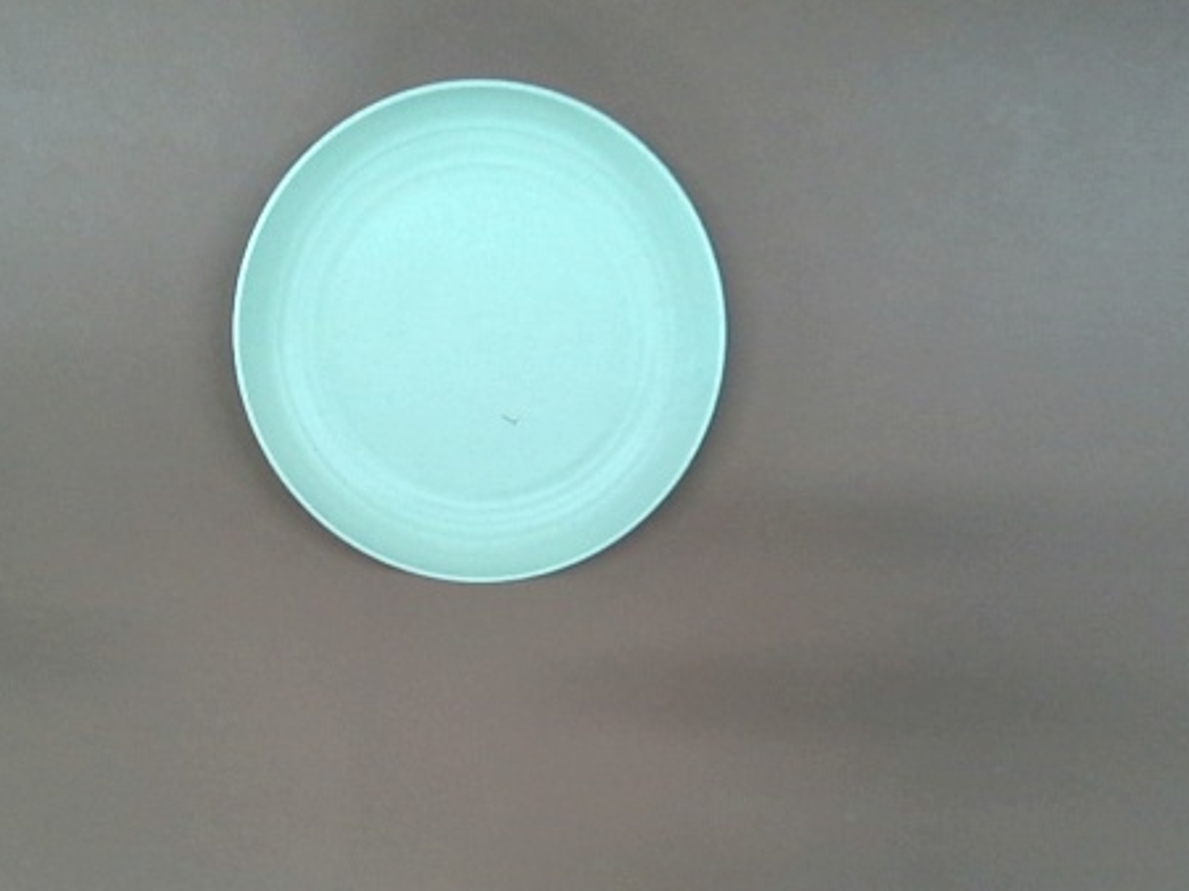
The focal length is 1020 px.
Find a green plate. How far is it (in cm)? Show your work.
Pixel: (481, 304)
Opposite edges: (479, 83), (479, 581)
Size in the image = 581 − 83 = 498 px
True size ≈ 22.6 cm
Depth = focal length × true size / size in the image = 1020 × 22.6 / 498 = 46.3 cm
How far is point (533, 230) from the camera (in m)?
0.472
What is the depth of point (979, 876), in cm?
57.2
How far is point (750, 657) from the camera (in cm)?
53.6
